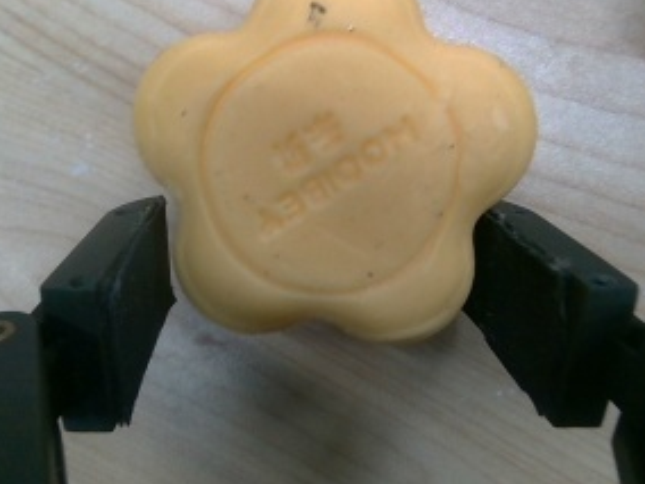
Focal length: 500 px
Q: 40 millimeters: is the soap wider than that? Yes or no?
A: Yes
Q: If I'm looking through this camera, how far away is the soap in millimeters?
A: About 69 millimeters
